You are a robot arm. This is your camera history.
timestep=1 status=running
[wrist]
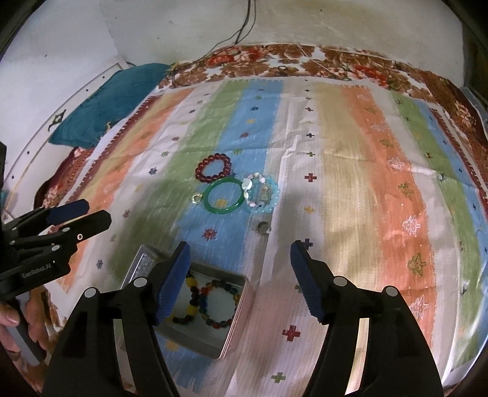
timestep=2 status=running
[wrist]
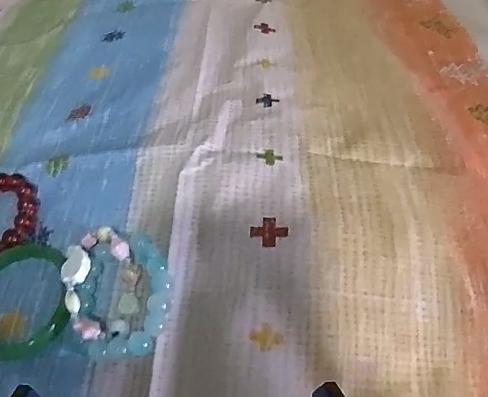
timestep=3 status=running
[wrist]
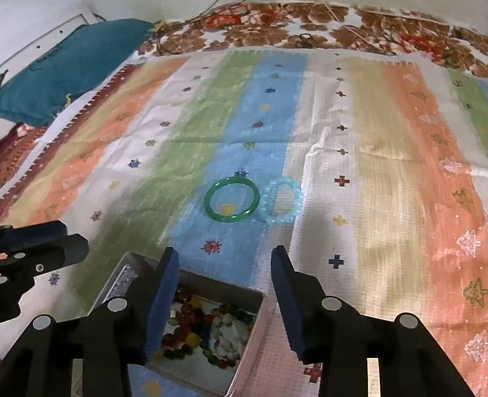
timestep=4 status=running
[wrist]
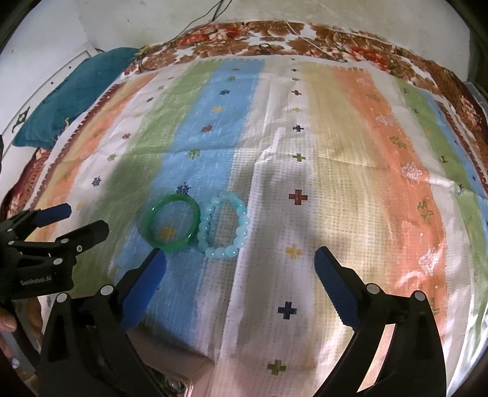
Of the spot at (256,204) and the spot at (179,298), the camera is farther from the spot at (256,204).
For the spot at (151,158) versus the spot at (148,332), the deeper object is the spot at (151,158).
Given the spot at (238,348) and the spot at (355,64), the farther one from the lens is the spot at (355,64).
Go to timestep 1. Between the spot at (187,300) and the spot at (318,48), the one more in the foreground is the spot at (187,300).
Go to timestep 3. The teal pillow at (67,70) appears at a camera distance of 62.6 centimeters.
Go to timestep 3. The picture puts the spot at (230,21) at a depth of 79.5 centimeters.
